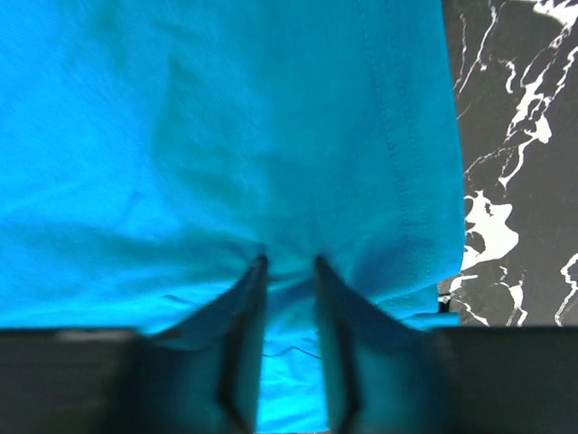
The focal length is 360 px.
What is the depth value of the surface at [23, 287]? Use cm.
15.4
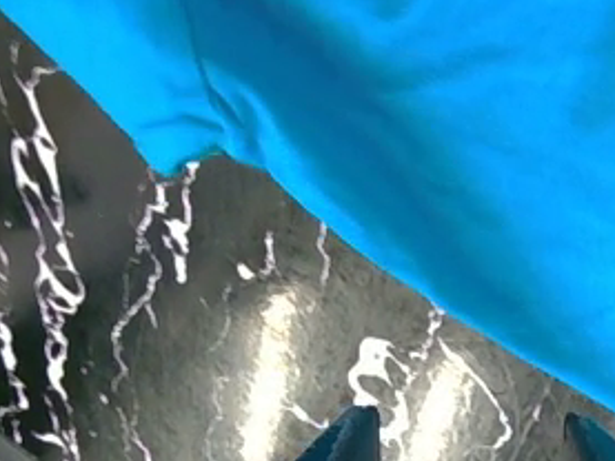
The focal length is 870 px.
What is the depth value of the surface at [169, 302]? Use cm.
34.6
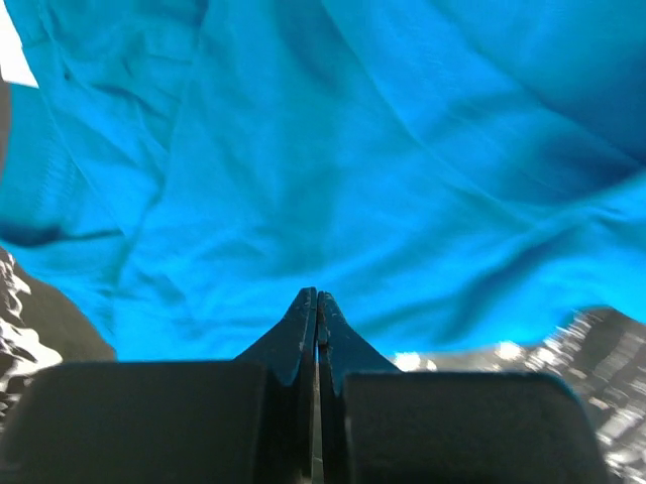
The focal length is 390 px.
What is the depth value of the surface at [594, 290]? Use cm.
19.5
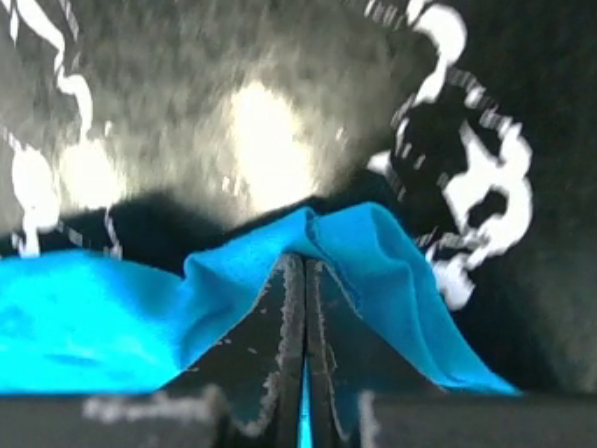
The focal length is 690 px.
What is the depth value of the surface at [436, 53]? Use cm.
12.4
